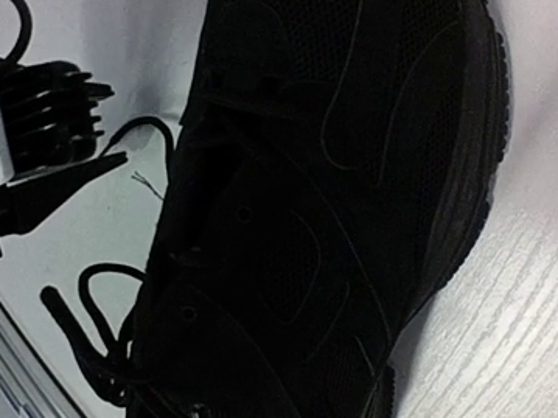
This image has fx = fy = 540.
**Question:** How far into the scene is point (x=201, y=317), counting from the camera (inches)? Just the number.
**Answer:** 6

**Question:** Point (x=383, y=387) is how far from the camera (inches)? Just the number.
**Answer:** 8

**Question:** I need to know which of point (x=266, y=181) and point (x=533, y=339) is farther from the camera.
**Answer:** point (x=533, y=339)

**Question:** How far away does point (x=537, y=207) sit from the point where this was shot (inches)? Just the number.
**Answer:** 7

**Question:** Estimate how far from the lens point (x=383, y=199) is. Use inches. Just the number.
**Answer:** 6

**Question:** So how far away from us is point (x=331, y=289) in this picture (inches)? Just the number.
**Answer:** 6

